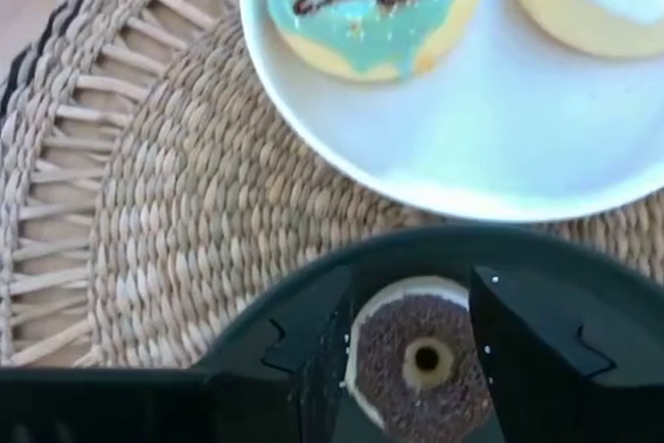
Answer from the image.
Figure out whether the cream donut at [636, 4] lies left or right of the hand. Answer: right
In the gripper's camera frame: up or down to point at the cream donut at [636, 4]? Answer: up
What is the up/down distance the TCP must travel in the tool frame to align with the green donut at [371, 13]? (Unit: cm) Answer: up by 6.8 cm
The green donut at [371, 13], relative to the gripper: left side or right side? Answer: left
